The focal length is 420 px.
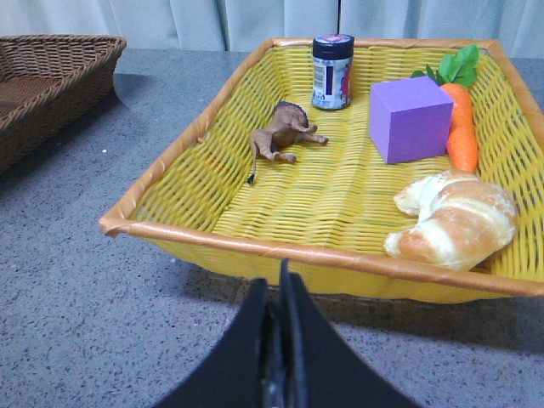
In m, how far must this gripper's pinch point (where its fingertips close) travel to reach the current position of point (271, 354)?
0.03

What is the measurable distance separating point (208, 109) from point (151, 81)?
273 mm

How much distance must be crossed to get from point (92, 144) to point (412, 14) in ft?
1.64

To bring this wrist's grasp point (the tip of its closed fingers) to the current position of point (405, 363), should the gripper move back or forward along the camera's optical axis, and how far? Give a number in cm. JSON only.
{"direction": "forward", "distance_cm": 14.5}

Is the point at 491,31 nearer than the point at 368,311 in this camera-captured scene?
No

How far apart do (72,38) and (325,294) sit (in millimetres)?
538

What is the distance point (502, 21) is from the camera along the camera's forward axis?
620 millimetres

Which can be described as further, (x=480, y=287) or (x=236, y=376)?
(x=480, y=287)

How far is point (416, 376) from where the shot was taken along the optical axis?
0.25 m

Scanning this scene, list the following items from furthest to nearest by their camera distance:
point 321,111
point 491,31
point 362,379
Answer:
point 491,31 > point 321,111 > point 362,379

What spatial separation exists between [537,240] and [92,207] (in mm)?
368

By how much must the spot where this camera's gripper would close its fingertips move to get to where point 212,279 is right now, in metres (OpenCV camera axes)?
(-0.047, 0.034, 0.208)

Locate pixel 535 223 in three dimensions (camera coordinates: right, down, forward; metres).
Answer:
(0.177, 0.019, 0.281)

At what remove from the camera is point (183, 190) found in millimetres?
337

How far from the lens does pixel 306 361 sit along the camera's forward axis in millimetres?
73

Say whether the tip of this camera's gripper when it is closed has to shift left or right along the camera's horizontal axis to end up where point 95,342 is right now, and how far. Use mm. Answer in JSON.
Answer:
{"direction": "left", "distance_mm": 121}

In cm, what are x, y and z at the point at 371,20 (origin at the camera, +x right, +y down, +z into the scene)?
(15.7, -26.8, 65.2)

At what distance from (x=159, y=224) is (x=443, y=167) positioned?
28.1 cm

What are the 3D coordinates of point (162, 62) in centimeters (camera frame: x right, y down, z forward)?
(-17.9, -22.2, 70.7)

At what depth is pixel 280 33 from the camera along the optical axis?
70.2 cm

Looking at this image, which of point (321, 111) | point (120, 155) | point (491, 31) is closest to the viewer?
point (120, 155)

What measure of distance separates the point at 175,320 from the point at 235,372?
241 millimetres

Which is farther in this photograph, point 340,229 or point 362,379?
point 340,229

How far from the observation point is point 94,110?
0.58 m

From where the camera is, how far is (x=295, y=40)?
53.4cm

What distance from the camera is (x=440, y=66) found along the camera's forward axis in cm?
48.1

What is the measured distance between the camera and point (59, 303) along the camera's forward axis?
31.4 centimetres
